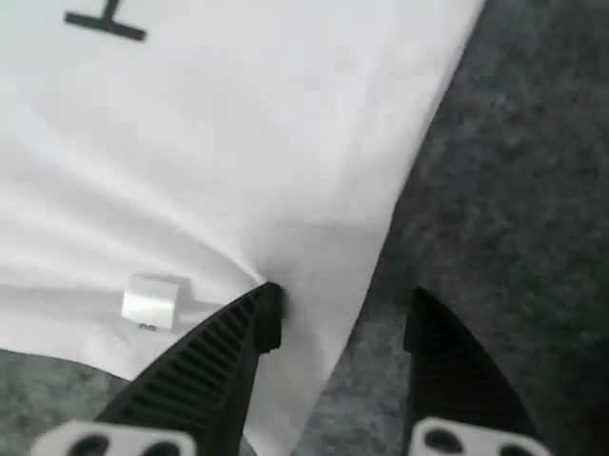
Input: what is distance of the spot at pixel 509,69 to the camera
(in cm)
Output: Estimated at 10.5 cm.
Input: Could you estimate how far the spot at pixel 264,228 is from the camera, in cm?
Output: About 11.7 cm.
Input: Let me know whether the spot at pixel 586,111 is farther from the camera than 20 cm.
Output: Nope.
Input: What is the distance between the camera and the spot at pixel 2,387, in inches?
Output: 5.3 in from the camera.
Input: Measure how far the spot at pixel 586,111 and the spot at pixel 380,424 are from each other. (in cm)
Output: Looks like 10.9 cm.
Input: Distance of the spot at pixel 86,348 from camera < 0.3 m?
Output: Yep.
